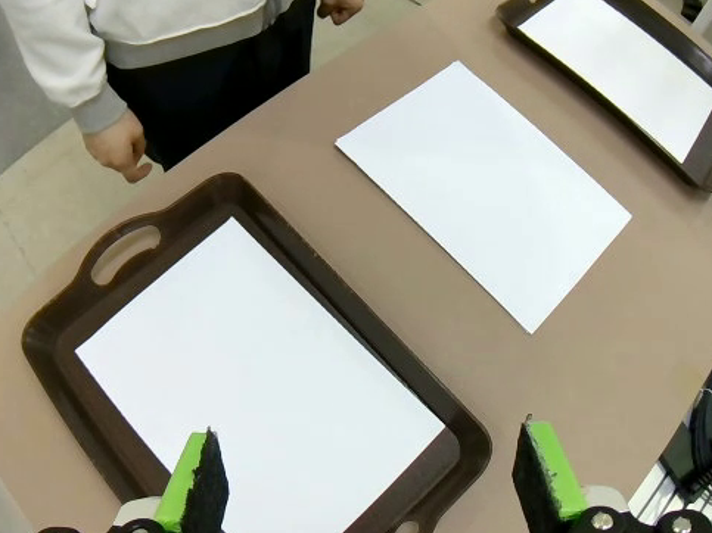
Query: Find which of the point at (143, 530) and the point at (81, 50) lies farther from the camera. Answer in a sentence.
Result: In terms of distance to the camera, between the point at (143, 530) and the point at (81, 50) the larger belongs to the point at (81, 50).
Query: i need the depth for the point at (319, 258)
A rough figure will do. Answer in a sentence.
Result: The point at (319, 258) lies at roughly 20 in from the camera.
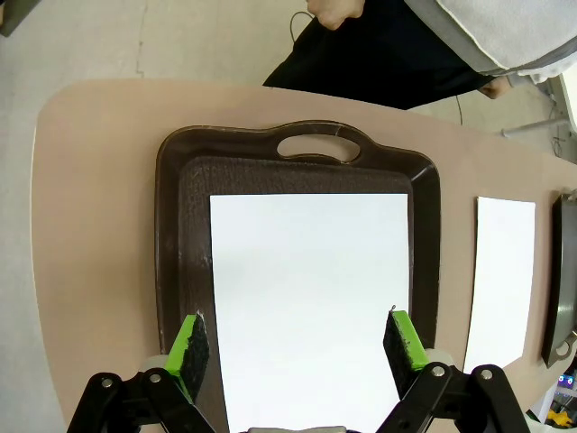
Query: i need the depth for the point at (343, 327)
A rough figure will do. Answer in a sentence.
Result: The point at (343, 327) lies at roughly 12 in from the camera.
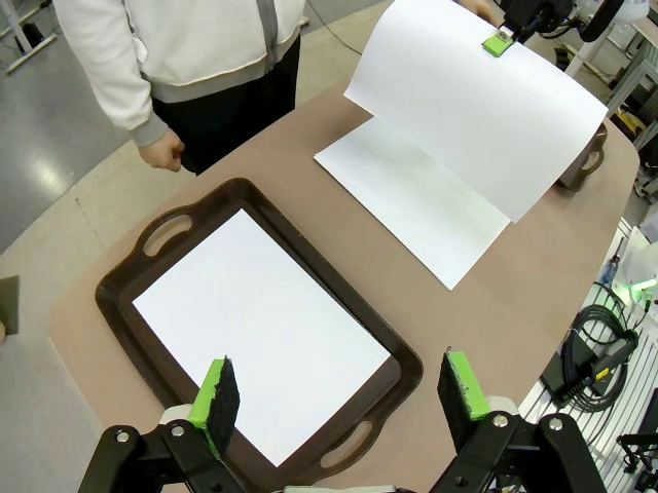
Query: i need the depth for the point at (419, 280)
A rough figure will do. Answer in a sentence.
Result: The point at (419, 280) lies at roughly 21 in from the camera.
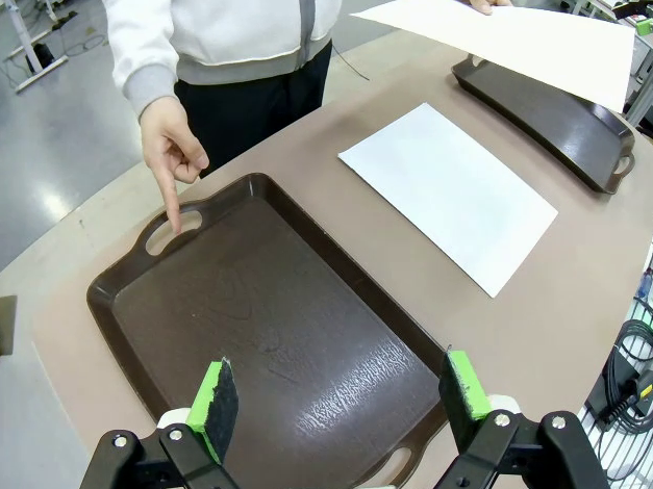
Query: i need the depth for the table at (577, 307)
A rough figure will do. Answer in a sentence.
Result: The table at (577, 307) lies at roughly 18 in from the camera.
